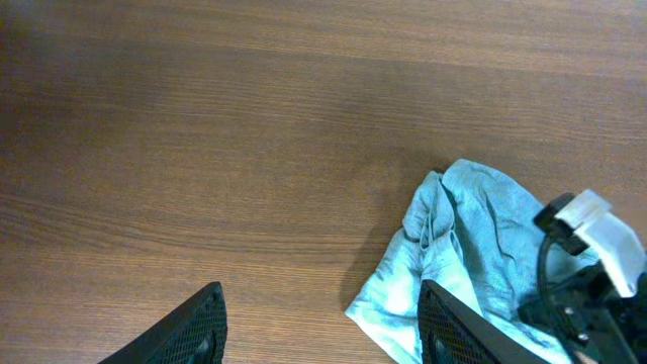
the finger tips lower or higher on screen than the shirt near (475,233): lower
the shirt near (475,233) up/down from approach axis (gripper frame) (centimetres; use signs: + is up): -14.1
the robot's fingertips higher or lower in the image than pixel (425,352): higher
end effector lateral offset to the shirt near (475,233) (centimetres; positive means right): +17.0
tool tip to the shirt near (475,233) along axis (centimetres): 23.5
